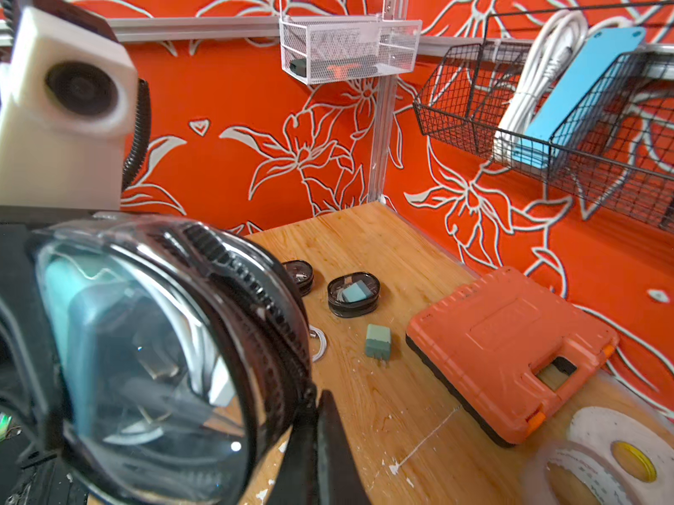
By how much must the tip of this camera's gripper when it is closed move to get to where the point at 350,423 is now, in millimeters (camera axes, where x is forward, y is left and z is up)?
(303, -23, -173)

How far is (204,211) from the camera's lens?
2.285 feet

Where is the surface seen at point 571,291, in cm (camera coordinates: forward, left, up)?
(52.1, -40.1, -6.3)

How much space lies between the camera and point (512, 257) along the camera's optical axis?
595mm

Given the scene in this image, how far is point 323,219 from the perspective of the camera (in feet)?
2.640

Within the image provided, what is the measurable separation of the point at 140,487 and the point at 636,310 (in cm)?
61.8

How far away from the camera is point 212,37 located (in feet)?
1.677

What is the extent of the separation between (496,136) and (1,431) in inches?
29.88

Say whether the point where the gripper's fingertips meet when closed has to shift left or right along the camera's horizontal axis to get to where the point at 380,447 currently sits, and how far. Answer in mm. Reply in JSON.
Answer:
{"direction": "right", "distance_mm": 61}

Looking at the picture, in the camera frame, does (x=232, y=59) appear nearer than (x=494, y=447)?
No

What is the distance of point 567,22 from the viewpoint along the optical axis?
1.176 ft

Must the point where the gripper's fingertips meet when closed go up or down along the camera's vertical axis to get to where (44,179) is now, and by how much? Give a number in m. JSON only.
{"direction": "up", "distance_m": 0.077}

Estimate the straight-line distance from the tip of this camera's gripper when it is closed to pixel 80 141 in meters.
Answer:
0.137

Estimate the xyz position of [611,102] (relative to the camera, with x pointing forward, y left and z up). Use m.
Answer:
(0.360, -0.327, 0.169)

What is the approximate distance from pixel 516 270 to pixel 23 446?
31.64 inches

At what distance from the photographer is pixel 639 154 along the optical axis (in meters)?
0.398

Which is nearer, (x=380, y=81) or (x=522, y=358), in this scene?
(x=522, y=358)

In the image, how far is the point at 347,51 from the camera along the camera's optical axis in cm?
52.8

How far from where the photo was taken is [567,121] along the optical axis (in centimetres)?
33.6

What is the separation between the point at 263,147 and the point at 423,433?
63.4cm

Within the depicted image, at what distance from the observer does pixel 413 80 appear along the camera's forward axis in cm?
69.6

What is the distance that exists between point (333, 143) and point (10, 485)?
81.1cm

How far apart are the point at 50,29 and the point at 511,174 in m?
0.637

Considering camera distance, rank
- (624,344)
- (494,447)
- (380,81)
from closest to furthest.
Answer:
(494,447) < (624,344) < (380,81)

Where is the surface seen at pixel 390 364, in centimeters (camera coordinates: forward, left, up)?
(47.2, -8.5, -16.9)

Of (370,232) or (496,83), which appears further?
(370,232)

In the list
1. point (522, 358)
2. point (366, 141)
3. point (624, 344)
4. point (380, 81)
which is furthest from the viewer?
point (366, 141)
